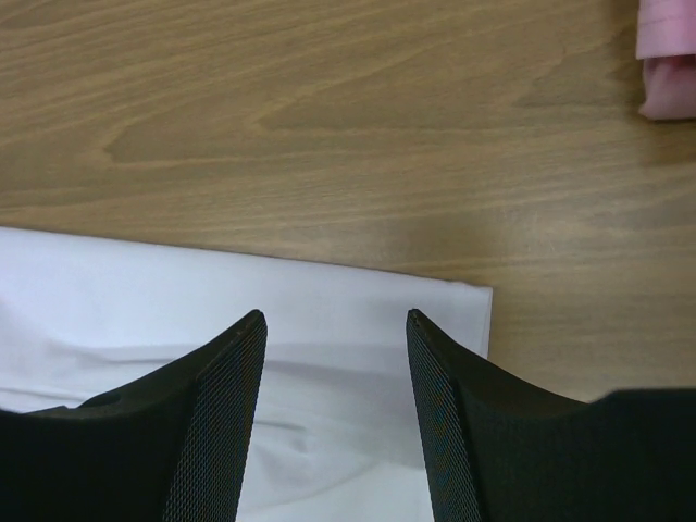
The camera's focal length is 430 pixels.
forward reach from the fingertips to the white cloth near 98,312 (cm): 7.0
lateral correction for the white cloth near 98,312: left
